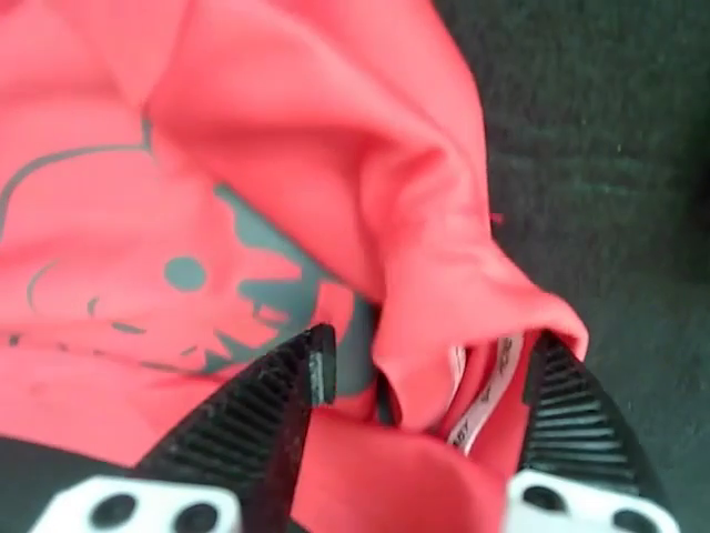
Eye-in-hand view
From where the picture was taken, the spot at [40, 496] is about 194 millimeters away.
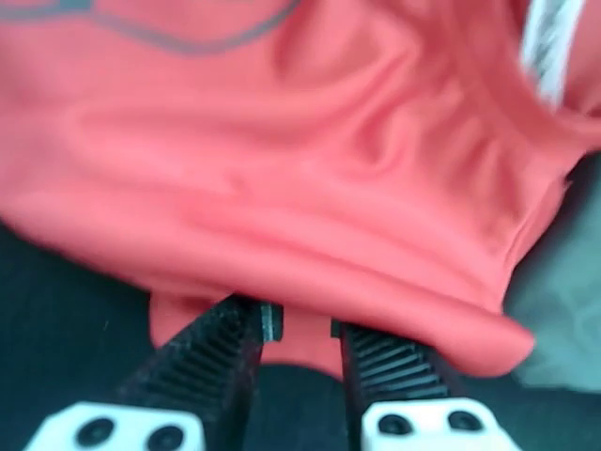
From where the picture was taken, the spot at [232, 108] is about 130 millimeters away.
